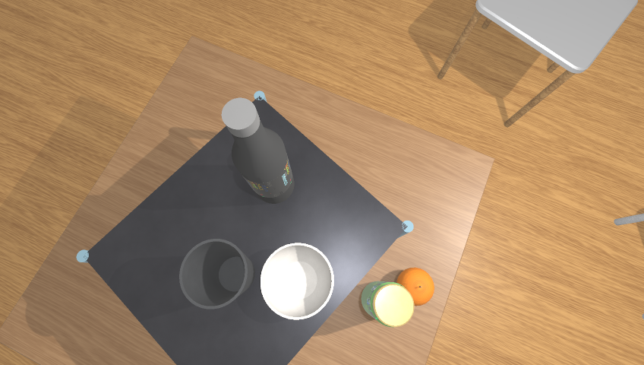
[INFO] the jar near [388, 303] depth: 518mm
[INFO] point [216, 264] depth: 462mm
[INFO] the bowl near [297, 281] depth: 473mm
